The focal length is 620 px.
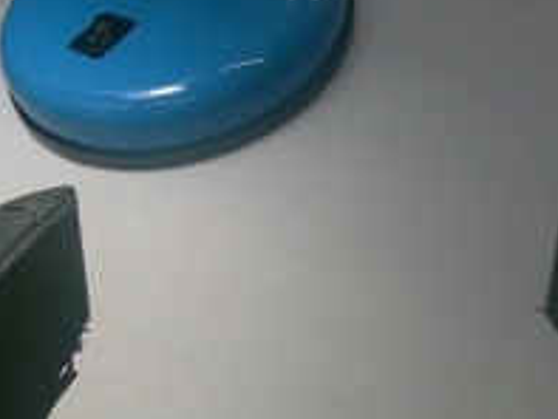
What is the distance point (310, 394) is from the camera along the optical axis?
0.524 ft

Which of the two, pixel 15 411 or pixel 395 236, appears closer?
pixel 15 411

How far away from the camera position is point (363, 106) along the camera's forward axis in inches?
8.50

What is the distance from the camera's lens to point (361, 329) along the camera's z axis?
16.8 cm

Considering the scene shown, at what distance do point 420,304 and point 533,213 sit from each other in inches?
1.76

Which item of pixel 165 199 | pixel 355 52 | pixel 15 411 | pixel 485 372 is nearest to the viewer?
pixel 15 411

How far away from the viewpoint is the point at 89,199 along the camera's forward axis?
0.695ft

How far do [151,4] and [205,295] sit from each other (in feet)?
0.378

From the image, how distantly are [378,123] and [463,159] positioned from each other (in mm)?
32

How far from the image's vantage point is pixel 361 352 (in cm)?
16.4

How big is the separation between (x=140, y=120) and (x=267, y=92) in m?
0.043

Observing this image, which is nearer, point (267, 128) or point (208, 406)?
point (208, 406)

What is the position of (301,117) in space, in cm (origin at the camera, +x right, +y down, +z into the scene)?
(0.8, -3.2, 21.8)

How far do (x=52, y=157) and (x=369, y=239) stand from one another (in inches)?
4.79

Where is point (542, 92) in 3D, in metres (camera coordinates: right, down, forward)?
(0.088, -0.039, 0.207)

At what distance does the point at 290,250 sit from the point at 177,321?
0.130 feet

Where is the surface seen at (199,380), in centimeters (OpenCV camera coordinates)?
(-2.2, 4.7, 16.7)

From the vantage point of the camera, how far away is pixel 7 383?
2.87 inches

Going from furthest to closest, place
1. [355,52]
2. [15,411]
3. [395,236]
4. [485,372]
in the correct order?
1. [355,52]
2. [395,236]
3. [485,372]
4. [15,411]

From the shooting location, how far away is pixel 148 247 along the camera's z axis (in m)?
0.195

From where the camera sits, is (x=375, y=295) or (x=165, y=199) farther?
(x=165, y=199)

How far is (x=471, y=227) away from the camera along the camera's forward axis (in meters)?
0.181

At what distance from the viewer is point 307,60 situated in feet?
0.700
